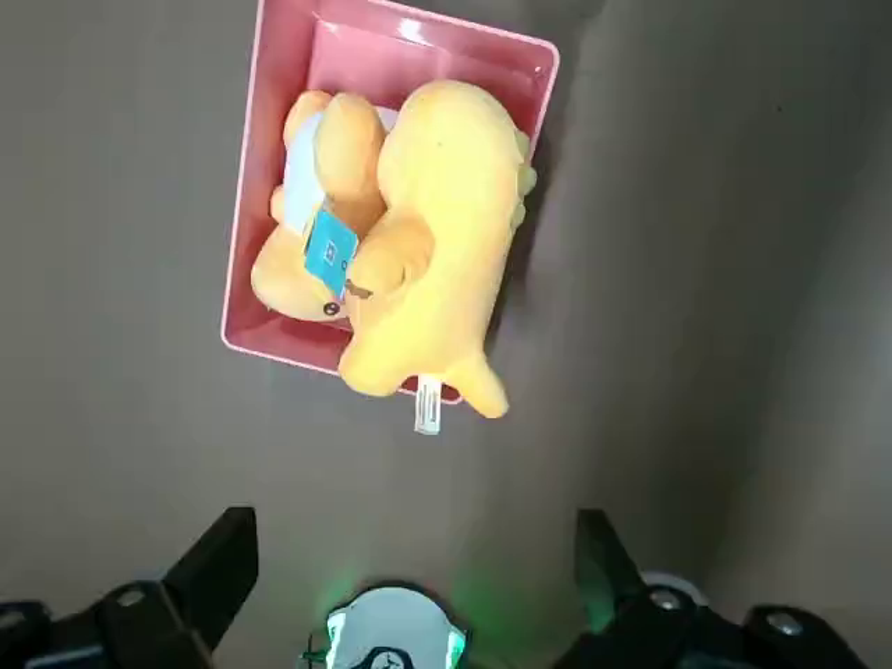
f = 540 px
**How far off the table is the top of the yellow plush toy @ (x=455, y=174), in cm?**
20.8 cm

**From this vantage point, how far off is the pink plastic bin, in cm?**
52.1 cm

